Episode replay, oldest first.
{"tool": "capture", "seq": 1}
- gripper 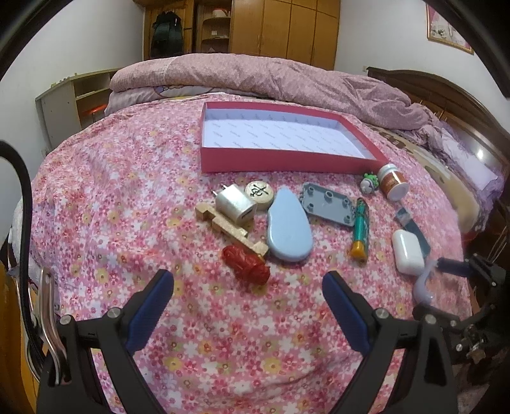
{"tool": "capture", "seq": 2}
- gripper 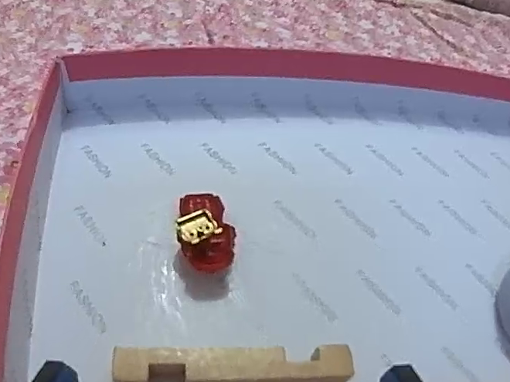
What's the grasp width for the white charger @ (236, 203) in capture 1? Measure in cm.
2.7 centimetres.
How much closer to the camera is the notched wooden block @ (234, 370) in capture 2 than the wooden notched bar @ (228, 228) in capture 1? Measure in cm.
2.1 centimetres.
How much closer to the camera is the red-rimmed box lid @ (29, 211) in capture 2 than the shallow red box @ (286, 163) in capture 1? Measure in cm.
5.5 centimetres.
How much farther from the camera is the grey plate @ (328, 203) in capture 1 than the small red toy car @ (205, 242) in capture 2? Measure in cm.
3.9 centimetres.
